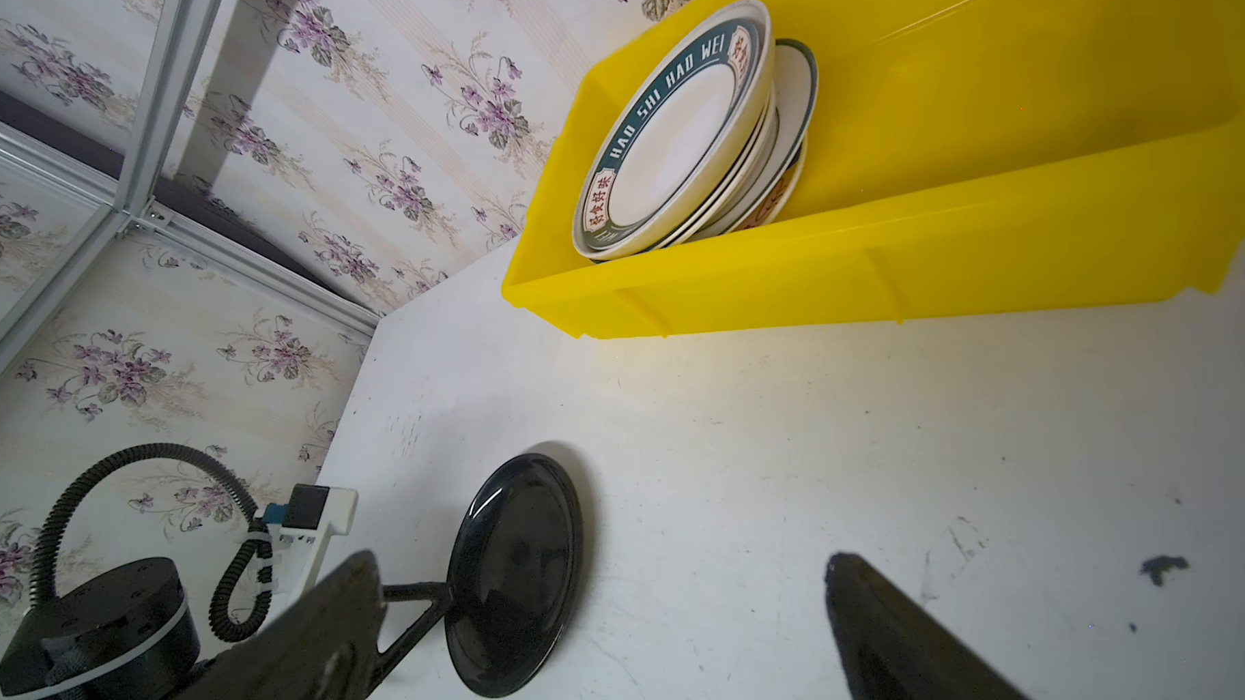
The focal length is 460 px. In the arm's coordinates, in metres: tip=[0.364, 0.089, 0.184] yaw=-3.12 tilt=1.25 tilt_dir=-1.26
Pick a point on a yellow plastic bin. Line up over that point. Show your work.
Yellow plastic bin: at (1102, 117)
Where the gripper would land: (860, 640)
Offset right in the picture ≈ 0.180 m
Offset up in the picture ≈ 0.187 m
Picture right, in the arm's axes = (cos(yaw), sin(yaw)) = (cos(-3.12), sin(-3.12)) = (-1.000, -0.022)
Picture up, in the arm's axes = (-sin(yaw), cos(yaw)) = (0.022, -1.000)
Move = offset right × picture right + offset up × picture up = 0.180 × (-1.000, -0.022) + 0.187 × (0.022, -1.000) = (-0.176, -0.191) m
Target = tip + move = (0.364, 0.089) + (-0.176, -0.191) = (0.188, -0.102) m
Distance to move = √((-0.176)² + (-0.191)²) = 0.260 m
Lined up before the move (within 0.02 m)? 0.260 ≥ 0.02, so no
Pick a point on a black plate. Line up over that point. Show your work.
Black plate: at (515, 561)
Where the gripper would land: (860, 640)
Offset right in the picture ≈ -0.228 m
Offset up in the picture ≈ 0.062 m
Picture right, in the arm's axes = (cos(yaw), sin(yaw)) = (cos(-3.12), sin(-3.12)) = (-1.000, -0.022)
Picture up, in the arm's axes = (-sin(yaw), cos(yaw)) = (0.022, -1.000)
Move = offset right × picture right + offset up × picture up = -0.228 × (-1.000, -0.022) + 0.062 × (0.022, -1.000) = (0.229, -0.057) m
Target = tip + move = (0.364, 0.089) + (0.229, -0.057) = (0.593, 0.032) m
Distance to move = √(0.229² + (-0.057)²) = 0.236 m
Lined up before the move (within 0.02 m)? 0.236 ≥ 0.02, so no
